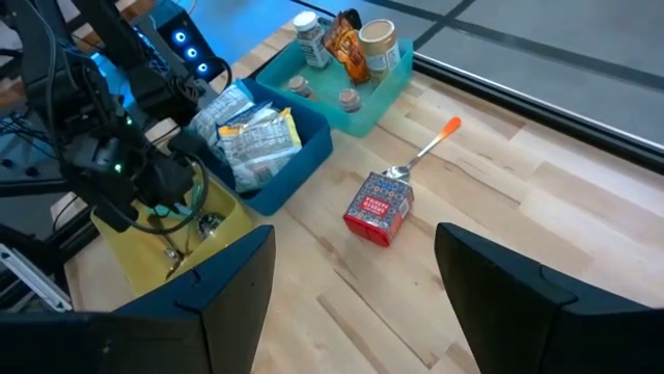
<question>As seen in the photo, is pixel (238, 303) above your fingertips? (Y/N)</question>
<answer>N</answer>
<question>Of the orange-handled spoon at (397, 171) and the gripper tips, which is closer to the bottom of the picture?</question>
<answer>the gripper tips</answer>
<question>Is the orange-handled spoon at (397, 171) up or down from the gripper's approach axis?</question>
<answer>down</answer>
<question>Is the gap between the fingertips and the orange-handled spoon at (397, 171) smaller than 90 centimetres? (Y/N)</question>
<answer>Y</answer>
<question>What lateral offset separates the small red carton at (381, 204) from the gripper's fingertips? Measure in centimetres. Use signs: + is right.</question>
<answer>5.6</answer>
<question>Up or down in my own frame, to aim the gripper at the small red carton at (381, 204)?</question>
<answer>down</answer>
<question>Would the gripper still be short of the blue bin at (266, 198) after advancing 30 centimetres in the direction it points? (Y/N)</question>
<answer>Y</answer>
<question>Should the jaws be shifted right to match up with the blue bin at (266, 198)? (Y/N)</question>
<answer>N</answer>
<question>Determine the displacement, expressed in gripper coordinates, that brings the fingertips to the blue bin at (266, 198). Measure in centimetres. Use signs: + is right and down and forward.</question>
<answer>[-10.8, 14.4, 37.4]</answer>
